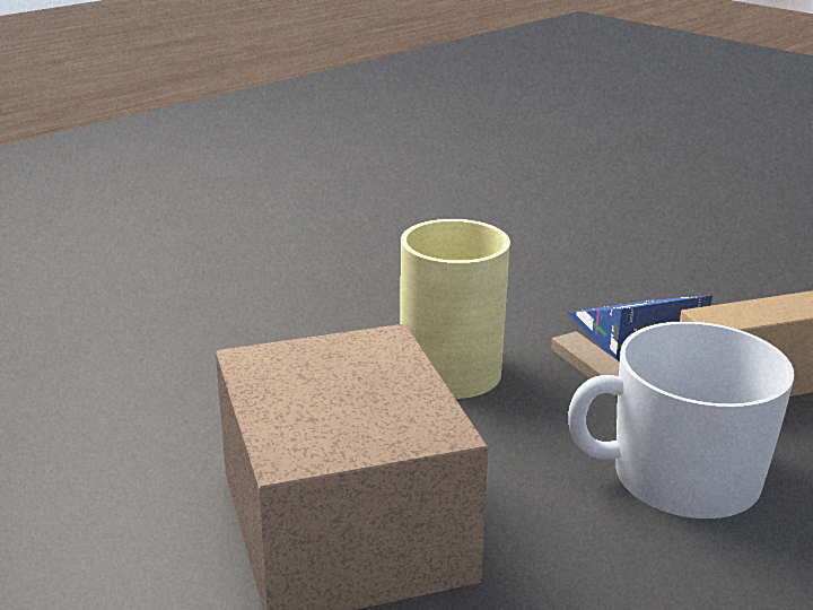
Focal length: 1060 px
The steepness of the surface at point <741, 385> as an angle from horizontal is 86°.
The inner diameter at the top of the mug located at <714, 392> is 8.8 centimeters.
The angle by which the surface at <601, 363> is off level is 0°.
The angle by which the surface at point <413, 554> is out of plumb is 0°.
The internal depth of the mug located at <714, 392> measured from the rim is 6.9 centimeters.
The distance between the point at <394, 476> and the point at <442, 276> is 19.2 centimeters.
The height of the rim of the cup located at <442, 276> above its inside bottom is 9.1 centimeters.
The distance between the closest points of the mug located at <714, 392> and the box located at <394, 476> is 7.8 centimeters.
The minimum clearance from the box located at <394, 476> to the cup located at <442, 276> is 5.8 centimeters.
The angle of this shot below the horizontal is 27°.
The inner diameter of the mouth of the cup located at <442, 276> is 6.3 centimeters.
